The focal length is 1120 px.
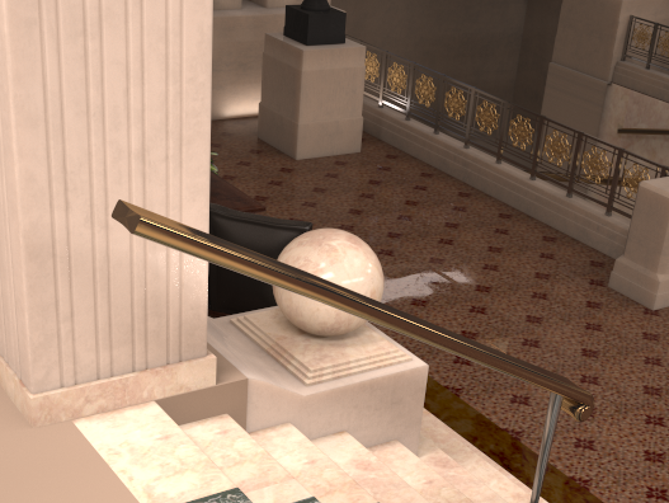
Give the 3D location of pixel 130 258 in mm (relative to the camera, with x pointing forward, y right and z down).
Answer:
(4033, -725, 29)

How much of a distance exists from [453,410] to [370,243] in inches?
98.3

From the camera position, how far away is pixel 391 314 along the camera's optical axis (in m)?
3.91

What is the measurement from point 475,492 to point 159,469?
69.1 inches

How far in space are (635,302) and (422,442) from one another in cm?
310

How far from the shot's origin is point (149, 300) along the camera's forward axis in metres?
4.14

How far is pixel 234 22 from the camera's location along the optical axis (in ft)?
36.1

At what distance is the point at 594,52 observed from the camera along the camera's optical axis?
1420cm

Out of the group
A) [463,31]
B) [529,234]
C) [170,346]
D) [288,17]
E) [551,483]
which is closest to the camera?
[170,346]

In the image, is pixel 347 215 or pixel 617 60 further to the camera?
pixel 617 60

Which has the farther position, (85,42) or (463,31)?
(463,31)

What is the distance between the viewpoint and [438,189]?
32.2ft

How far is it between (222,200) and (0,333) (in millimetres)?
3778

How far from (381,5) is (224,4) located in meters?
10.0

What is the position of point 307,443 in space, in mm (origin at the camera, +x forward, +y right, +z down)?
(4552, -111, 789)

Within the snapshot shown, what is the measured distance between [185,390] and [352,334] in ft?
3.50

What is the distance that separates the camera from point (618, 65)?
13989 mm

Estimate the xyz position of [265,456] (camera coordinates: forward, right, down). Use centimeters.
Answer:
(421, -26, 78)

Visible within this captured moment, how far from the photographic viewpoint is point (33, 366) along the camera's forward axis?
3.97 metres

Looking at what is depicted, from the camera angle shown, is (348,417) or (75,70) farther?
(348,417)

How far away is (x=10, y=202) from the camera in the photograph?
3796 millimetres

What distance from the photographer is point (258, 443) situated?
4.30 metres

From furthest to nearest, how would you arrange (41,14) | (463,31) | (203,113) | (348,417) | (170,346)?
1. (463,31)
2. (348,417)
3. (170,346)
4. (203,113)
5. (41,14)
